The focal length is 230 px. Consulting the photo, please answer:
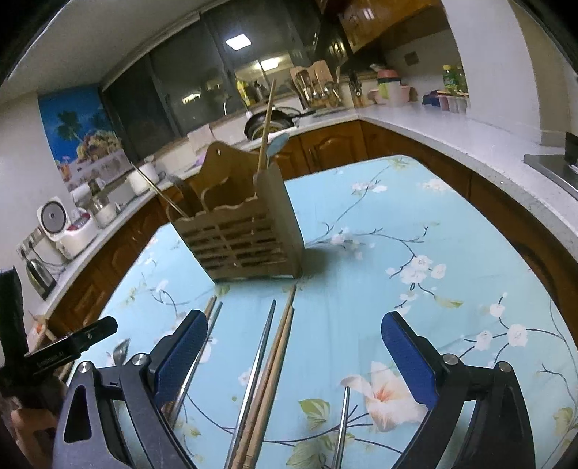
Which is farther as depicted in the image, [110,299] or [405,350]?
[110,299]

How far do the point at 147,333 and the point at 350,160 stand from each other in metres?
1.261

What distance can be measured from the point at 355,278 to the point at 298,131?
3.643 ft

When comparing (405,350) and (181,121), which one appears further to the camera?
(181,121)

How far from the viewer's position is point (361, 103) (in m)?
1.344

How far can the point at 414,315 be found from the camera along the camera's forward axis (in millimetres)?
178

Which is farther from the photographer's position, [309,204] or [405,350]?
[309,204]

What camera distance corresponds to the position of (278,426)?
13.5 cm

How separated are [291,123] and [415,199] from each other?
3.765ft

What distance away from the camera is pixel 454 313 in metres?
0.159

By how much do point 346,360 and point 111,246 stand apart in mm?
1289

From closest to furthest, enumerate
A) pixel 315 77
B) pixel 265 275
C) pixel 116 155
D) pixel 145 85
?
1. pixel 265 275
2. pixel 315 77
3. pixel 145 85
4. pixel 116 155

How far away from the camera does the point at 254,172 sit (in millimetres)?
276

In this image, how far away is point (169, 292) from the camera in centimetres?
34.8

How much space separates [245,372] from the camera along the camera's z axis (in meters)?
0.190

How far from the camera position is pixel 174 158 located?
5.879ft

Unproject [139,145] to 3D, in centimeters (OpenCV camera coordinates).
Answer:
(-155.1, -95.2, 184.6)

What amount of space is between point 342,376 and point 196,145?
1.967 metres

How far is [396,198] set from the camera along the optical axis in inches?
13.75

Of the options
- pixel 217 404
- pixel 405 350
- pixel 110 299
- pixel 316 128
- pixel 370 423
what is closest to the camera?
pixel 405 350

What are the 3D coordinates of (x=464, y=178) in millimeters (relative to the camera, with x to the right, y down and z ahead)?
(364, -124, 356)

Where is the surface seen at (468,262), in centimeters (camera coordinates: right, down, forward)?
(20.4, 2.8, 19.5)

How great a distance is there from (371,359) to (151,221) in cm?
153.4
